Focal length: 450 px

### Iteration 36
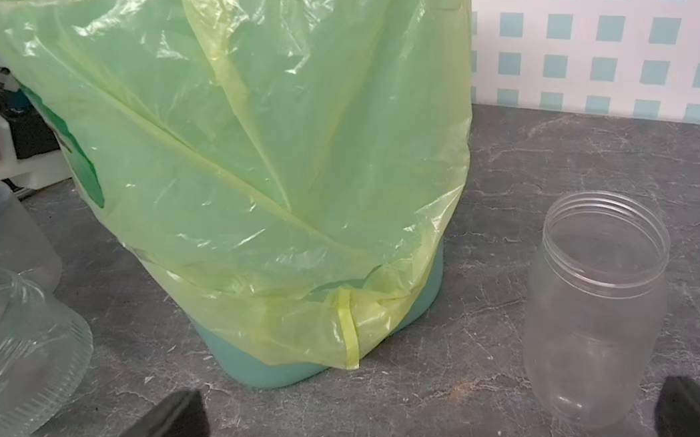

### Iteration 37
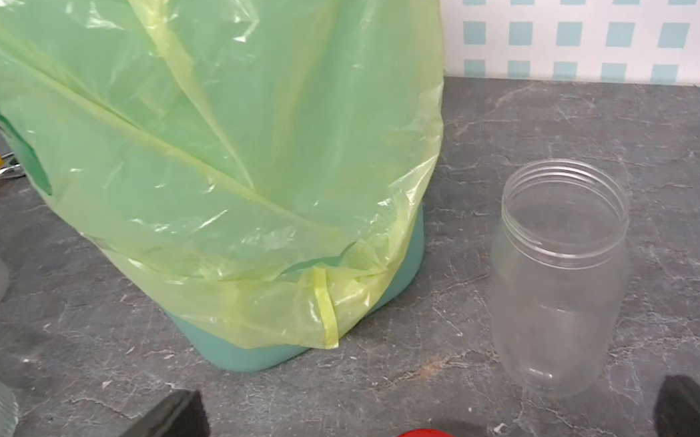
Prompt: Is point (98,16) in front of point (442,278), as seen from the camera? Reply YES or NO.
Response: YES.

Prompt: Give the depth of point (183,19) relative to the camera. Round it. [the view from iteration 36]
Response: 17 centimetres.

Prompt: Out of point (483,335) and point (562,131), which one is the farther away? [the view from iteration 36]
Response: Point (562,131).

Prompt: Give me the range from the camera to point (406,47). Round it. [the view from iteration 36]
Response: 19 centimetres.

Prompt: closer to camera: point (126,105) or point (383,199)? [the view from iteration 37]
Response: Point (126,105).

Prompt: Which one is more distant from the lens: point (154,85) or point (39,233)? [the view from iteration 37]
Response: Point (39,233).

